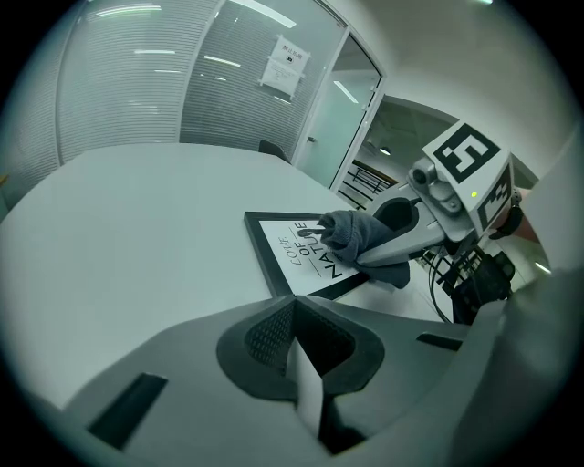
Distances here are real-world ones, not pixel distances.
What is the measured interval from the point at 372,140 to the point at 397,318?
6185mm

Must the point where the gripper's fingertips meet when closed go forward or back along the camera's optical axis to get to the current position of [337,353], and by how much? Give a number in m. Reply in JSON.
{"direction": "back", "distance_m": 0.053}

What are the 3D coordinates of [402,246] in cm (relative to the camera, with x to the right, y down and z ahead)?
(10.8, 1.5, 11.5)

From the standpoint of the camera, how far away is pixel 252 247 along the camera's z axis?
0.491 ft

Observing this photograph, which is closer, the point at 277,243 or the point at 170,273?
the point at 170,273

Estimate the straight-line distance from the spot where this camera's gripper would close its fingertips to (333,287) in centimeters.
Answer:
4.8

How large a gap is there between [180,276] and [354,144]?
262.9cm

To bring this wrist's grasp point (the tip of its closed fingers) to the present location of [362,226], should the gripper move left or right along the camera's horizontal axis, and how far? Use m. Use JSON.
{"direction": "right", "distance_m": 0.060}

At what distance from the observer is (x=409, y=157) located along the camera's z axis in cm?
376.6

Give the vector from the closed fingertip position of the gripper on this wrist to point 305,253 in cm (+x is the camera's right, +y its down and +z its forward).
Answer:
(0.7, -2.6, 6.2)

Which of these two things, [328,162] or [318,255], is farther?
[328,162]

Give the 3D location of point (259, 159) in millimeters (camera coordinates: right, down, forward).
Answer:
(-153, -330, 575)

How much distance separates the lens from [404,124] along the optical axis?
2821mm

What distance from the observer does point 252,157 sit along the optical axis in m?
0.562

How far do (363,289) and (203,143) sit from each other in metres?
1.385

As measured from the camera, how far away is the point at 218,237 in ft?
0.467

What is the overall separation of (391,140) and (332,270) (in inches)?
239.56

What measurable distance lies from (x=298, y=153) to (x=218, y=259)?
5.692 feet

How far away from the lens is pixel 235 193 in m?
0.237

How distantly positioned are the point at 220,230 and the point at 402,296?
0.281 metres

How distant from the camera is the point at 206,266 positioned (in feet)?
0.360

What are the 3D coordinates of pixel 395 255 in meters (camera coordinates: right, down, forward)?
(0.103, 0.024, 0.120)

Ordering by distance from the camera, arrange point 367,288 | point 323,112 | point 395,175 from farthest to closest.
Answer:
1. point 395,175
2. point 323,112
3. point 367,288

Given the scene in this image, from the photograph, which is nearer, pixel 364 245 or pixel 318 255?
pixel 364 245

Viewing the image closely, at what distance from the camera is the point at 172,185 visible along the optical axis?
18.7 centimetres

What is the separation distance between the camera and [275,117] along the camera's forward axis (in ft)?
3.593

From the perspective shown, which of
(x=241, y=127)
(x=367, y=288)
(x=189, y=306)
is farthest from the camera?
(x=241, y=127)
